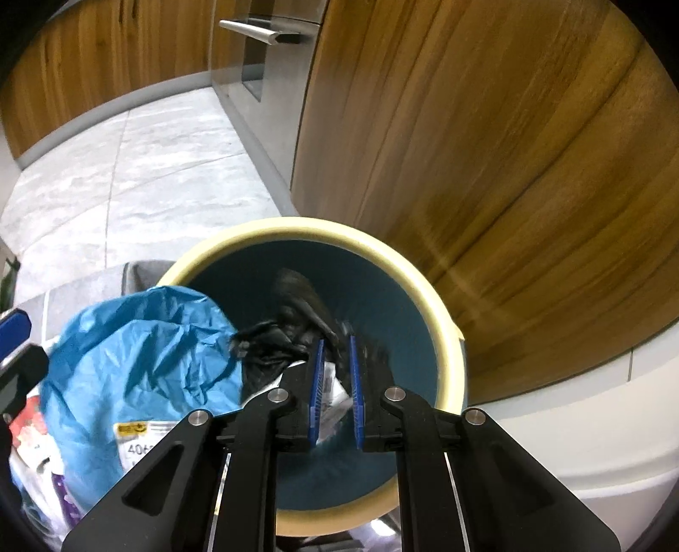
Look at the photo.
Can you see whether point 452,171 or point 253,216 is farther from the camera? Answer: point 253,216
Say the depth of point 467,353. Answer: 8.8 inches
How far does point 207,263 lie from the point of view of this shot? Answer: 8.2 inches
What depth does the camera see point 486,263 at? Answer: 7.1 inches
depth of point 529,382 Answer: 6.5 inches
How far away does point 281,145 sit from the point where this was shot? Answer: 16.9 inches
